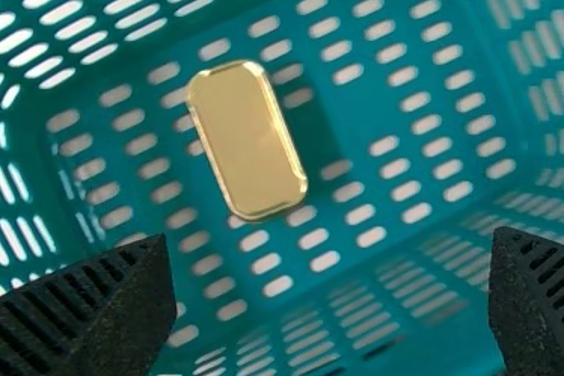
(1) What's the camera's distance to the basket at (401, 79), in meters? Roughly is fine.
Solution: 0.42 meters or so.
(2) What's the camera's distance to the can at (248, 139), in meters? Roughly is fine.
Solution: 0.36 meters or so.
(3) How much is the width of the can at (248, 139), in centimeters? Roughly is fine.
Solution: 5 centimeters or so.
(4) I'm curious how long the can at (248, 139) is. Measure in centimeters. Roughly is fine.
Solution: My estimate is 9 centimeters.
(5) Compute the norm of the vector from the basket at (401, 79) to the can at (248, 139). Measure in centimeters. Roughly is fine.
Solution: Around 13 centimeters.
